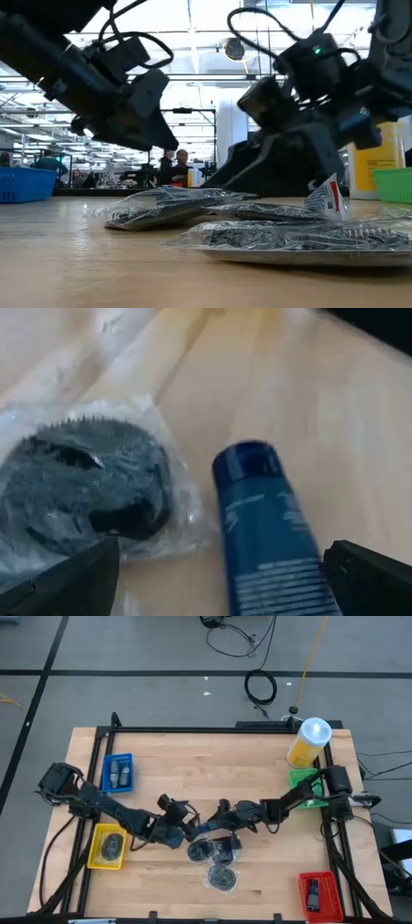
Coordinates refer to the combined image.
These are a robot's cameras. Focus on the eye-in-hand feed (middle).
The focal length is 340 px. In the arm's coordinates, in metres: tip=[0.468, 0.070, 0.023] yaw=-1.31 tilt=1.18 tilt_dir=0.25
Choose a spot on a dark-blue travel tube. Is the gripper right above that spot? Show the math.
Dark-blue travel tube: pixel (270, 563)
Spot straight below the gripper: (217, 568)
Gap right in the image ~ 0.014 m
Gap up in the image ~ -0.005 m
Image right, in the arm's axes = (cos(yaw), sin(yaw)) = (cos(-1.31), sin(-1.31)) = (0.258, -0.966)
Image up, in the arm's axes = (-sin(yaw), cos(yaw)) = (0.966, 0.258)
Move = gap right * image right + gap up * image up = 0.014 * (0.258, -0.966) + (-0.005) * (0.966, 0.258) = (-0.001, -0.015) m
Target = tip + move = (0.468, 0.070) + (-0.001, -0.015) = (0.467, 0.055) m
Distance to move = sqrt((-0.001)**2 + (-0.015)**2) = 0.015 m
Lined up (within 0.02 m)? 0.015 < 0.02, so yes
